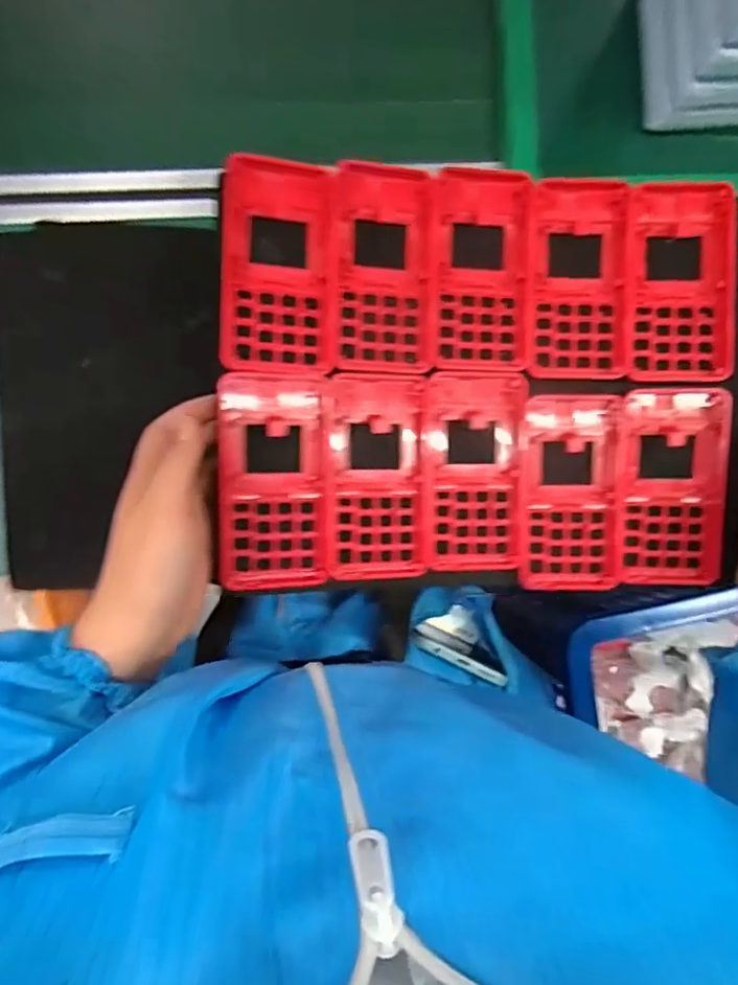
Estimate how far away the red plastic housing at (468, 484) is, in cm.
37.8
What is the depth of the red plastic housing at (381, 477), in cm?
36.1
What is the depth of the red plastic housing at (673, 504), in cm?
37.7
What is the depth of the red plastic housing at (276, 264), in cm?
34.6
